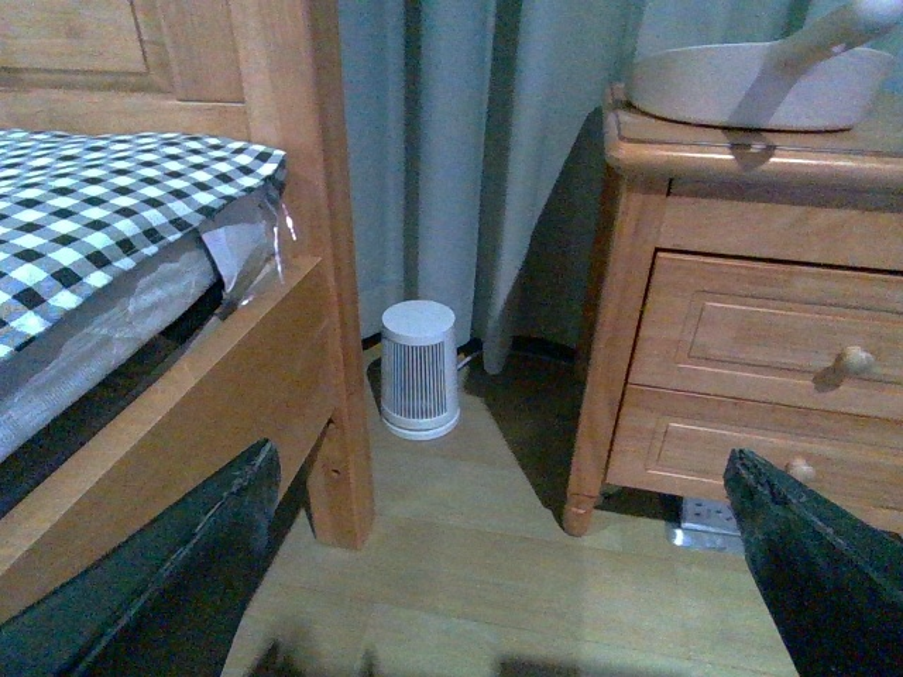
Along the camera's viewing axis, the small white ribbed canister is 87 cm out.
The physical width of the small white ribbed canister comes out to 12 cm.
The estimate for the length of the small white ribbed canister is 22 cm.
